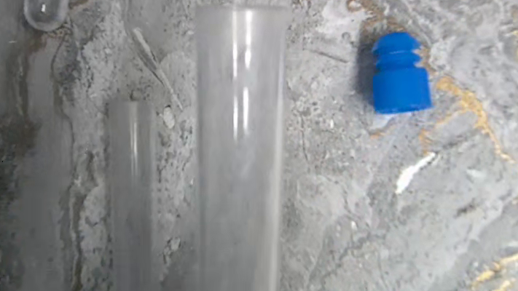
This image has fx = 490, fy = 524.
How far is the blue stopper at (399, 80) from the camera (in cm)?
12.7
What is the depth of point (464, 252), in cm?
14.2
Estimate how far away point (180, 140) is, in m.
0.162
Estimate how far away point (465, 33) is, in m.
0.141
